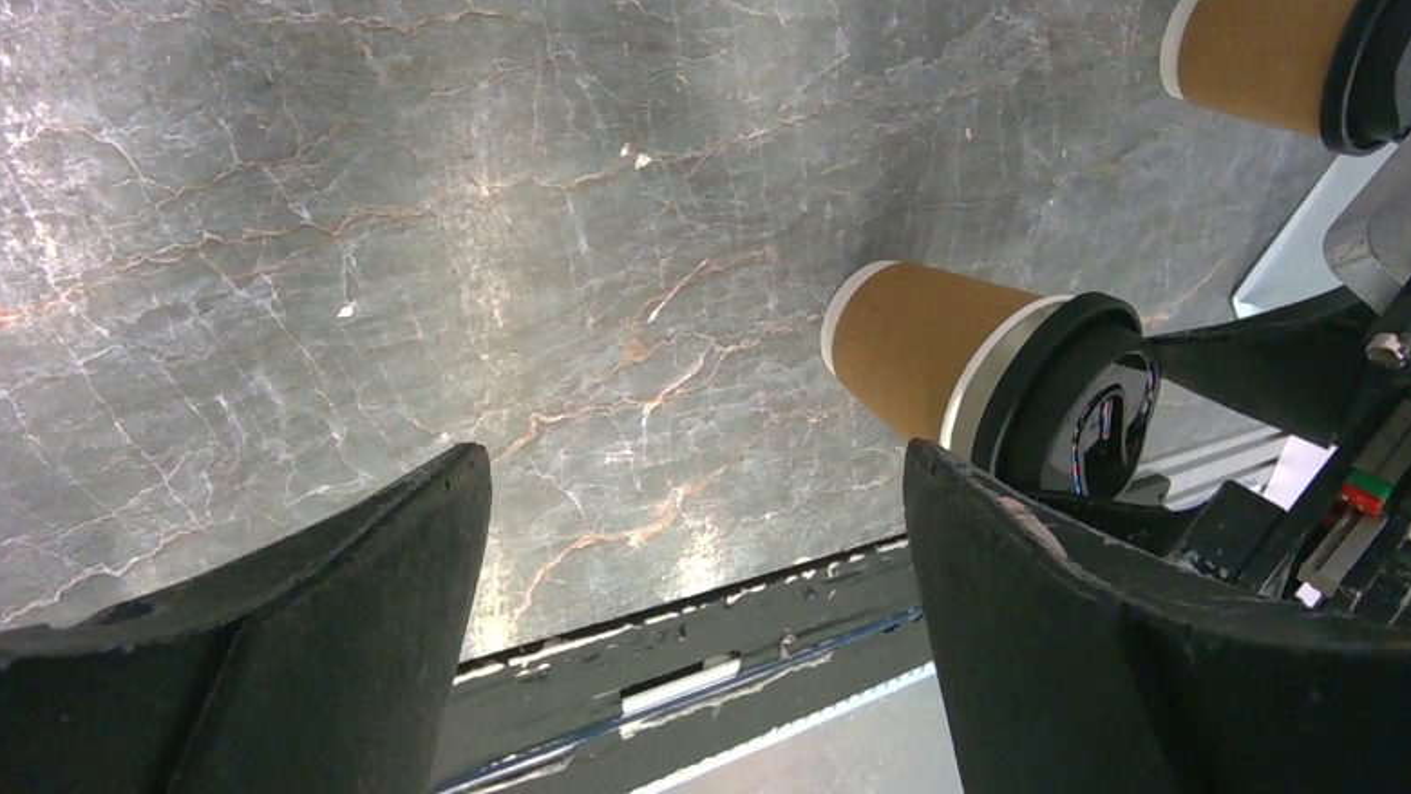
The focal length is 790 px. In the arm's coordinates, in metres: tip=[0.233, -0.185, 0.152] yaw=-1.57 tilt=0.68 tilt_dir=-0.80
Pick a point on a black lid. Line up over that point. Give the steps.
Black lid: at (1392, 78)
Going straight down, the gripper lands at: (480, 264)
Offset right in the image ≈ 0.348 m
Offset up in the image ≈ 0.051 m
Image right, in the arm's axes = (cos(yaw), sin(yaw)) = (cos(-1.57), sin(-1.57)) = (0.001, -1.000)
Image up, in the arm's axes = (-sin(yaw), cos(yaw)) = (1.000, 0.001)
Move = offset right × image right + offset up × image up = 0.348 × (0.001, -1.000) + 0.051 × (1.000, 0.001) = (0.051, -0.348) m
Target = tip + move = (0.233, -0.185) + (0.051, -0.348) = (0.284, -0.533) m
Length of the move = √(0.051² + (-0.348)²) = 0.352 m
Lined up before the move (within 0.02 m)? 0.352 ≥ 0.02, so no
